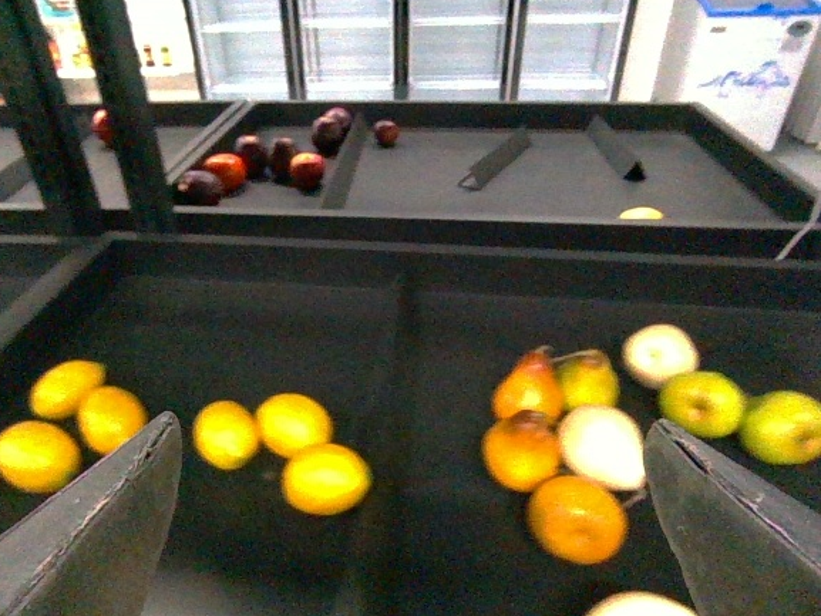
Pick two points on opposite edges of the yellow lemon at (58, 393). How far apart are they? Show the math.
Real span ≈ 8.5 cm
Edge pixels: (38, 415), (89, 362)
Apparent span = √((89 - 38)² + (415 - 362)²) = 74 px
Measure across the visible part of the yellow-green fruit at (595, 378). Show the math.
Real span ≈ 6.4 cm
Edge pixels: (560, 382), (617, 376)
Apparent span = √((617 - 560)² + (382 - 376)²) = 57 px
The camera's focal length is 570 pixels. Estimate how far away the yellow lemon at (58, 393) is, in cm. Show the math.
Depth = focal length × real span / apparent span = 570 × 8.5 / 74 = 65.5 cm
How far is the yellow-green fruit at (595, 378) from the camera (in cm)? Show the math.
Depth = focal length × real span / apparent span = 570 × 6.4 / 57 = 64.0 cm
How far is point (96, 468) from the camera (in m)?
0.08
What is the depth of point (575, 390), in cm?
62.1
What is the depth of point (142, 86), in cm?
84.7
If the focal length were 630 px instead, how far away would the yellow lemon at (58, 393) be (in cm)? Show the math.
Depth = focal length × real span / apparent span = 630 × 8.5 / 74 = 72.4 cm
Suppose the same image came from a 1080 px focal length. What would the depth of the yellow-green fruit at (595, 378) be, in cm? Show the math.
Depth = focal length × real span / apparent span = 1080 × 6.4 / 57 = 121.3 cm
